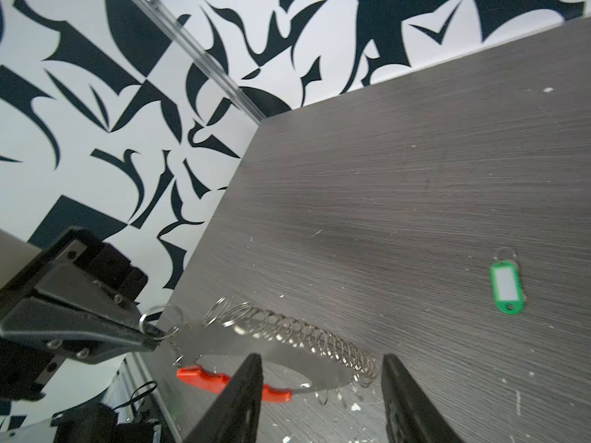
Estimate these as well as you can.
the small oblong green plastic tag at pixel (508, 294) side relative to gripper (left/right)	Right
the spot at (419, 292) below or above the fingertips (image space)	Above
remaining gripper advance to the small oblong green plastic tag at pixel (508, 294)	120 mm
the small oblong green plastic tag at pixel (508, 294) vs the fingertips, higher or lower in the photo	Higher
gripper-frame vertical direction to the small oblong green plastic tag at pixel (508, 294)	Down
